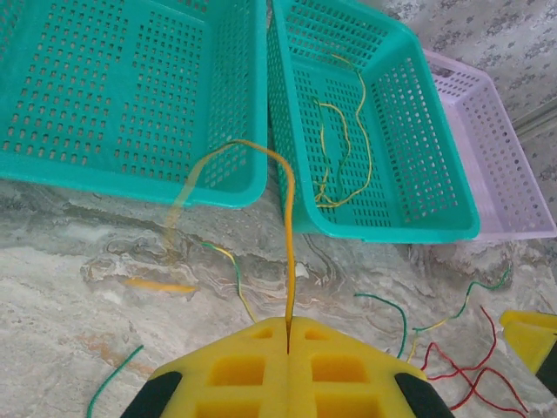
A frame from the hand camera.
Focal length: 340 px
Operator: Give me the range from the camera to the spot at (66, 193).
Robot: ~0.317 m
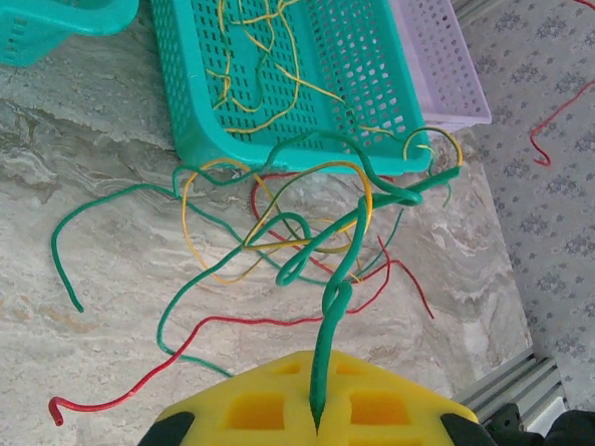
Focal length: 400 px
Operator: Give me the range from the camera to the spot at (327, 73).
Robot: ~0.468 m
